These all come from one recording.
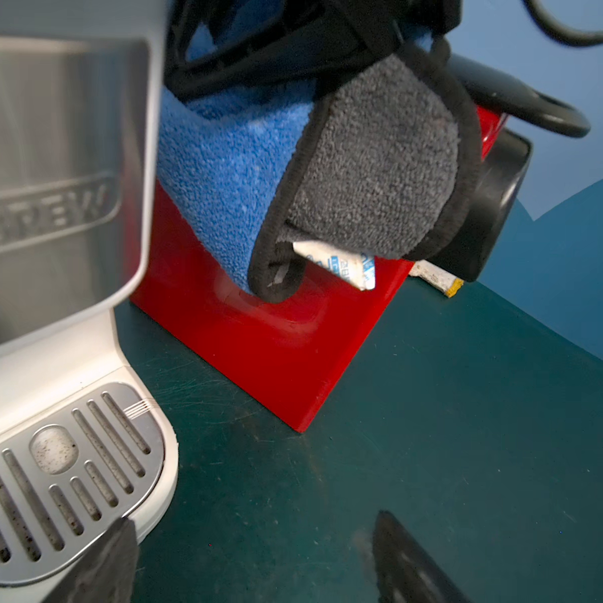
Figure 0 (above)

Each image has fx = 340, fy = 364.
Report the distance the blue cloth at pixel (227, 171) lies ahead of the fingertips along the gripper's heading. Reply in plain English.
It's 68 millimeters.
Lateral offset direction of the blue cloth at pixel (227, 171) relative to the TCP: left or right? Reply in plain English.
Left, no doubt.
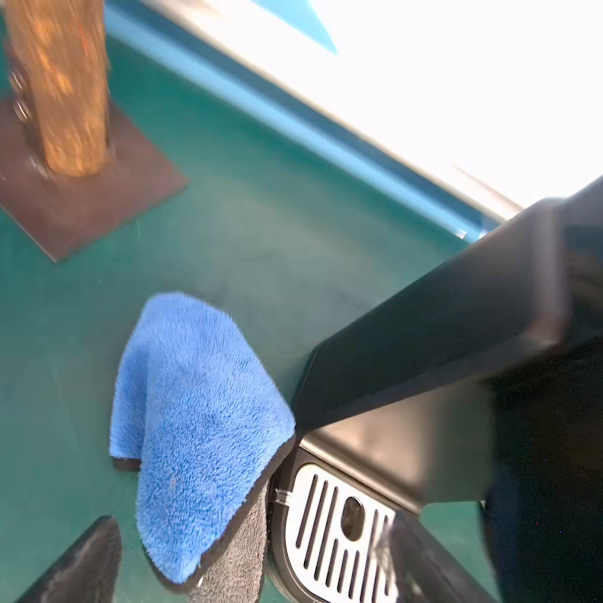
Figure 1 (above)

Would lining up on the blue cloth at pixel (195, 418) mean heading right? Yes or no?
No
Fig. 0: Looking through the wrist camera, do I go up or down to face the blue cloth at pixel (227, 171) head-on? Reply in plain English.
Up in the wrist-cam view.
